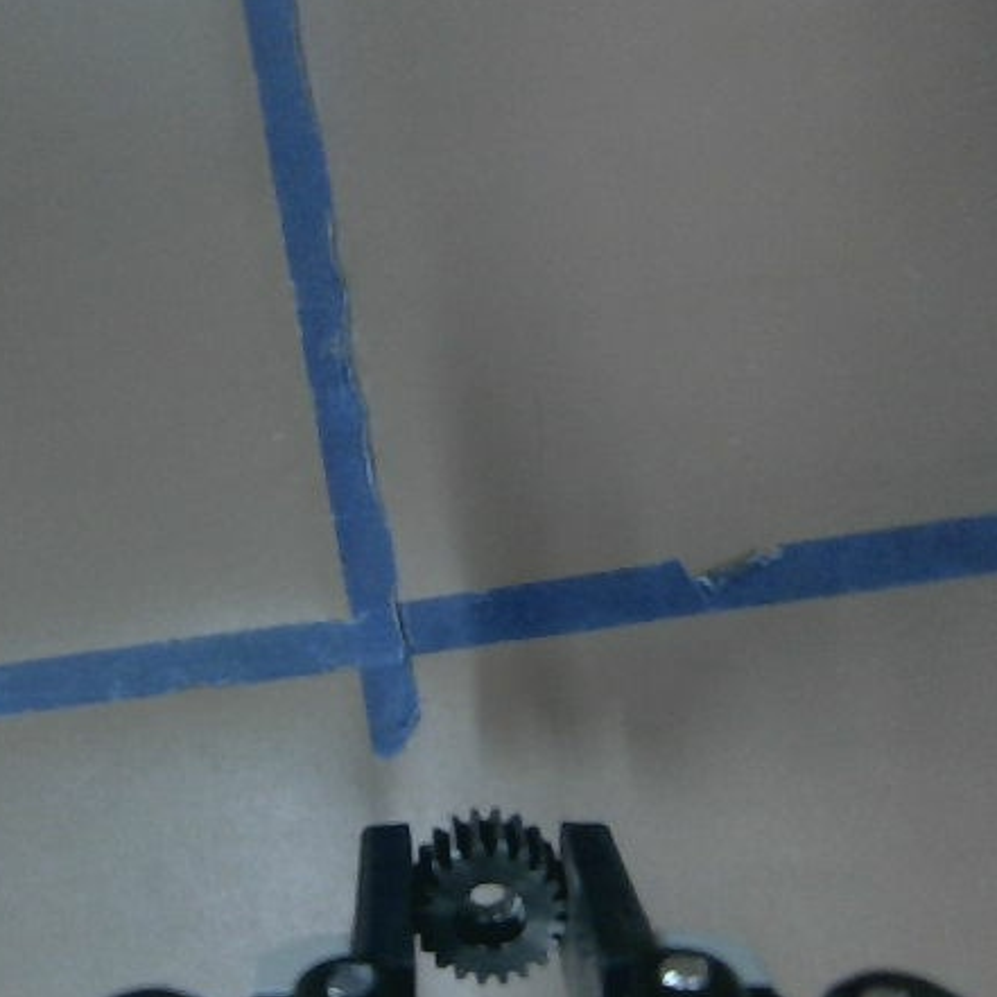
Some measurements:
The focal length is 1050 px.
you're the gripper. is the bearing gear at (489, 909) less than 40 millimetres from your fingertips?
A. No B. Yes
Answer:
B
